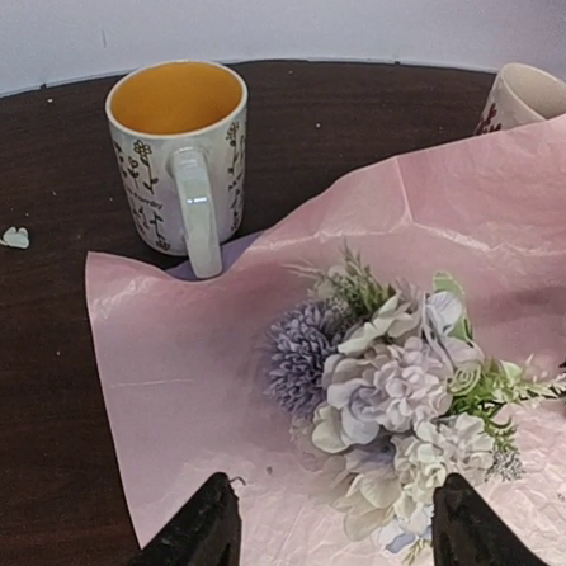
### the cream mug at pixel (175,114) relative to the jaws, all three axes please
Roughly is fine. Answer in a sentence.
Head 115 mm to the left, 76 mm up and 236 mm forward.

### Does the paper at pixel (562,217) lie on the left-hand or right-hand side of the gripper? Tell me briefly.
Right, judging by the image.

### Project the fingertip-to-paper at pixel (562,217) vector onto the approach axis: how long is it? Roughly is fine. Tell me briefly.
246 mm ahead.

